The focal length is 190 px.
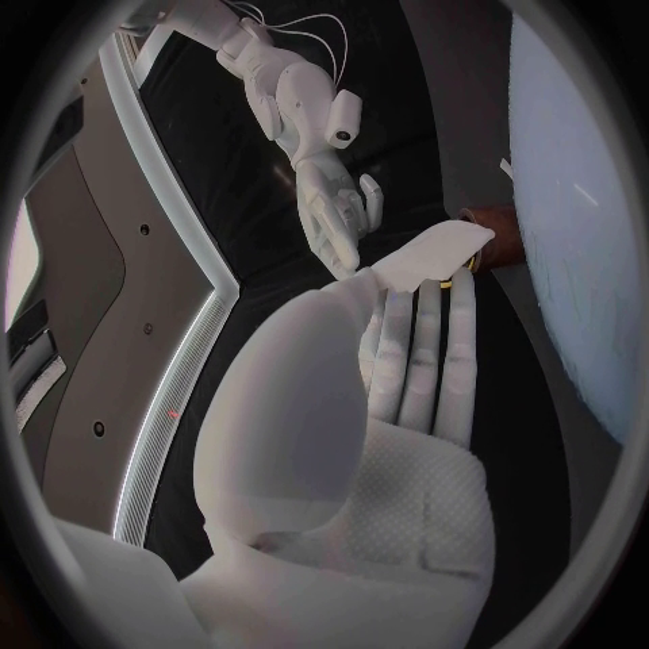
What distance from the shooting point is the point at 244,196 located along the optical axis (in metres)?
1.067

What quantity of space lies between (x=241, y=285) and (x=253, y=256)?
0.300 metres

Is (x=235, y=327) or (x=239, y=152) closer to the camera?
(x=239, y=152)

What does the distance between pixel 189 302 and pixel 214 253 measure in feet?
1.304

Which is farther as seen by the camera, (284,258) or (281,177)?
(284,258)

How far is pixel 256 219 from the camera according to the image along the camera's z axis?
1173mm

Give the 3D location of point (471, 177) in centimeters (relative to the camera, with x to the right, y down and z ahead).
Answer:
(34.2, -27.8, 29.3)

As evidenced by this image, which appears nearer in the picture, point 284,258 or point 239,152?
point 239,152

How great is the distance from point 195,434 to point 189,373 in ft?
1.246

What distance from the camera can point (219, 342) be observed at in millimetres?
1262

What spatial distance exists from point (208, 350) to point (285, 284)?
73.0 centimetres

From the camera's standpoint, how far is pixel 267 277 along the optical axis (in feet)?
4.696

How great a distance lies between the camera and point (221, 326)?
133.5 cm

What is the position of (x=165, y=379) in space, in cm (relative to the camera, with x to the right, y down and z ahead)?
(-109.0, 29.6, 93.7)

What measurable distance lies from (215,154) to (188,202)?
42.1cm

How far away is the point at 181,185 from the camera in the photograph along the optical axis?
996 millimetres

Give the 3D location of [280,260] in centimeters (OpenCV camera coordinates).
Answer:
(-35.7, -40.8, 137.5)

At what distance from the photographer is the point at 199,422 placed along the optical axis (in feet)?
2.996

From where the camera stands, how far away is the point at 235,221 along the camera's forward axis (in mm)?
1195

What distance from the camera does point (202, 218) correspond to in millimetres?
1192

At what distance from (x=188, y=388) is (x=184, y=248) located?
84.0cm
